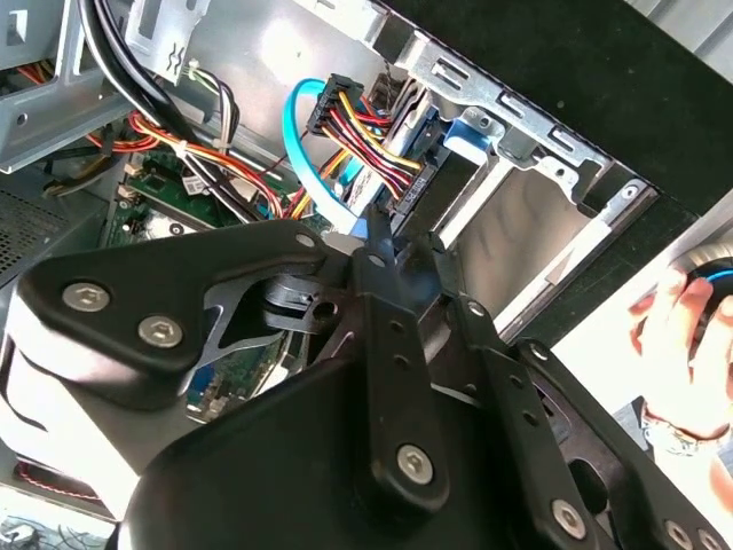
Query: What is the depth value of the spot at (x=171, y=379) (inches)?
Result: approx. 2.7 inches
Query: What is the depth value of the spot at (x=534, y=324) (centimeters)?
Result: approx. 19.3 centimeters
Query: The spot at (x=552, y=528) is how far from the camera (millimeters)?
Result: approx. 63 millimeters
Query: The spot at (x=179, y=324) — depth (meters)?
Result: approx. 0.074 meters
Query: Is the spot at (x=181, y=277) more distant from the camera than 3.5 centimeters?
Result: yes
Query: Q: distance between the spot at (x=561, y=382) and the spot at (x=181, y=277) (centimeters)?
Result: approx. 9.1 centimeters
